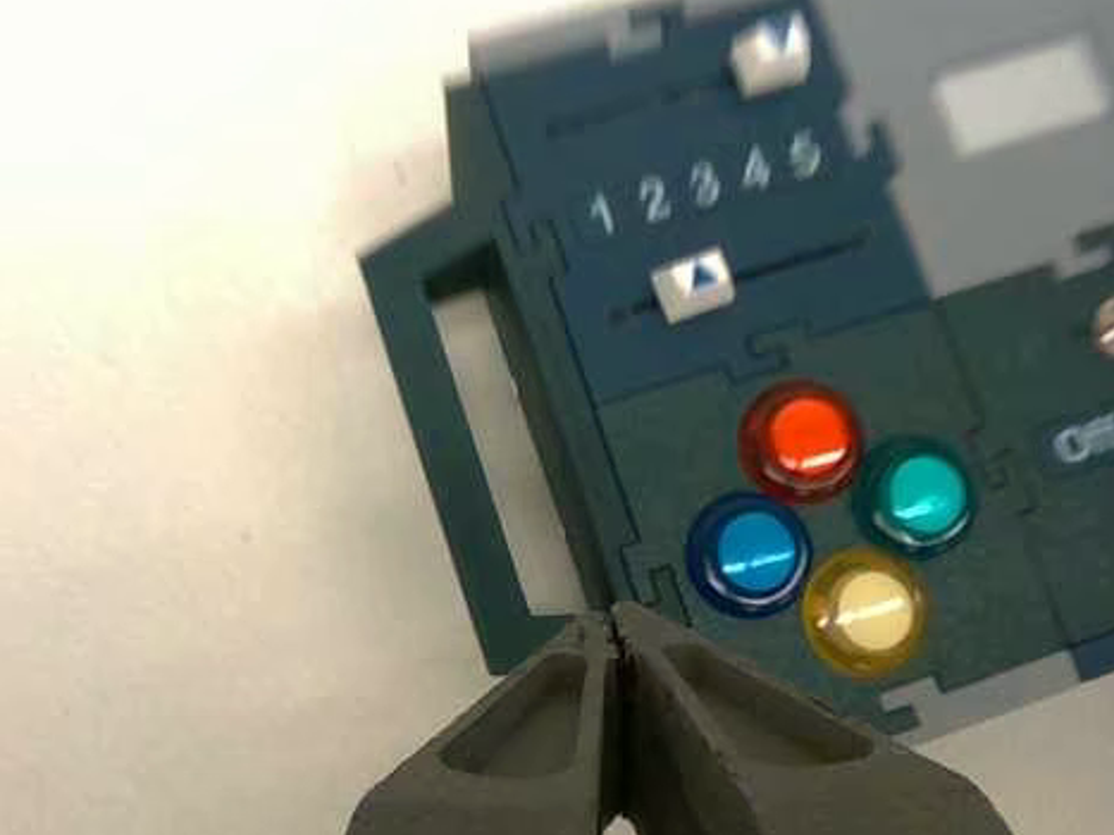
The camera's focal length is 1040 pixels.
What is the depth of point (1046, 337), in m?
0.281
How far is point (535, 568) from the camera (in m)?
0.337
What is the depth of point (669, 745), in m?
0.105
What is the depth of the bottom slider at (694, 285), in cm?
25.7
